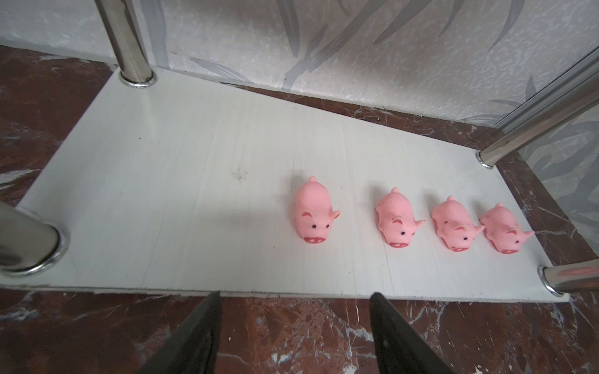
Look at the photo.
[request] narrower than 7 centimetres, the small pink plastic pig near x=314, y=214? Answer yes or no.
[reply] Yes
[request] Camera-to-small pink plastic pig near x=314, y=214 range? Use a full sentence.
[reply] The camera is separated from the small pink plastic pig near x=314, y=214 by 16.1 centimetres.
[request] Tell me how far it is between the small pink plastic pig near x=314, y=214 and the chrome post near x=138, y=75. Use a full sentence.
[reply] From the small pink plastic pig near x=314, y=214 to the chrome post near x=138, y=75 it is 20.4 centimetres.
[request] Depth reading at the chrome post near x=138, y=75? Use a full sentence.
[reply] From where the picture was taken, the chrome post near x=138, y=75 is about 19.7 centimetres away.
